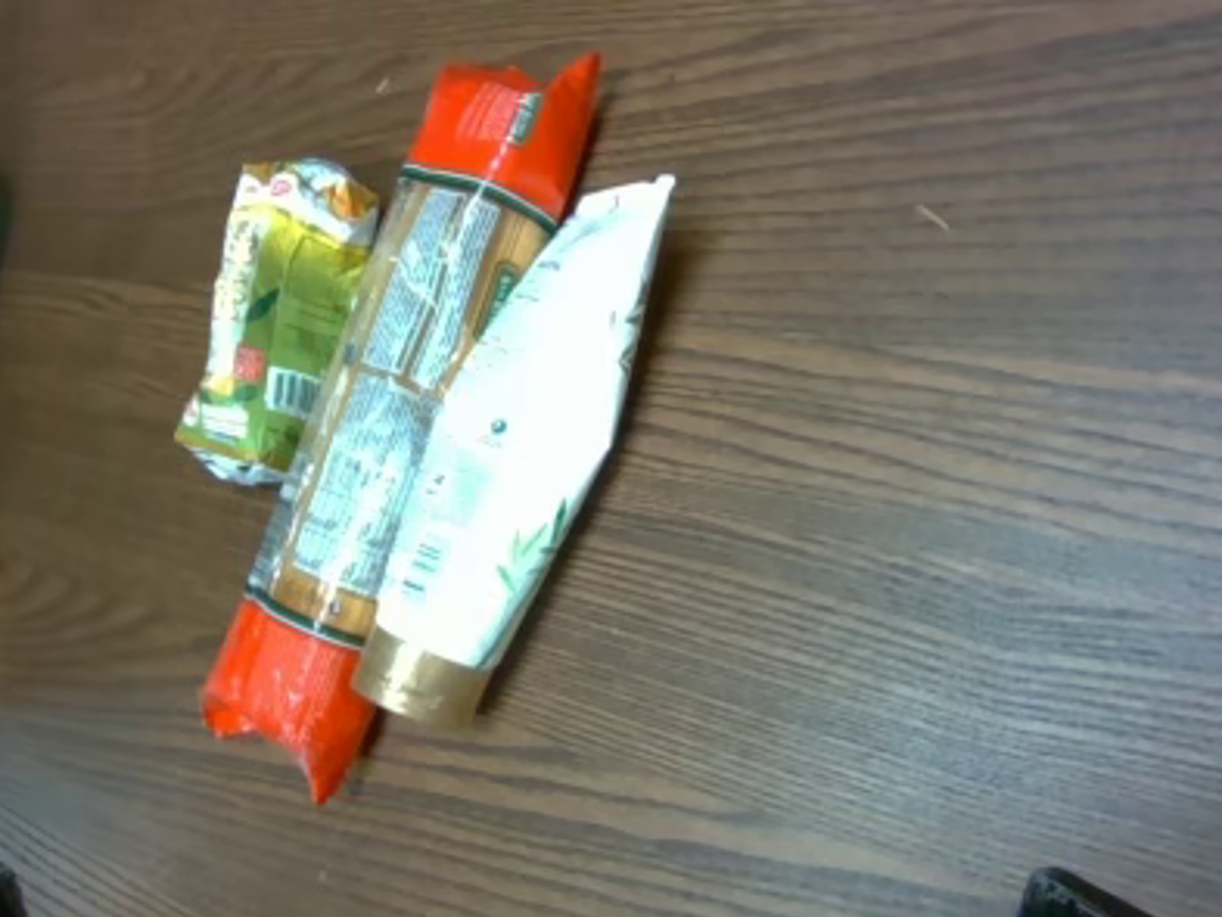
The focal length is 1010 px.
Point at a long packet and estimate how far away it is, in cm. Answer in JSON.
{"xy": [495, 160], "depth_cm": 38.5}
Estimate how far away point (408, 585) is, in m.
0.36
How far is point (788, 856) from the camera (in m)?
0.33
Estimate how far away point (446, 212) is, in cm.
39.0
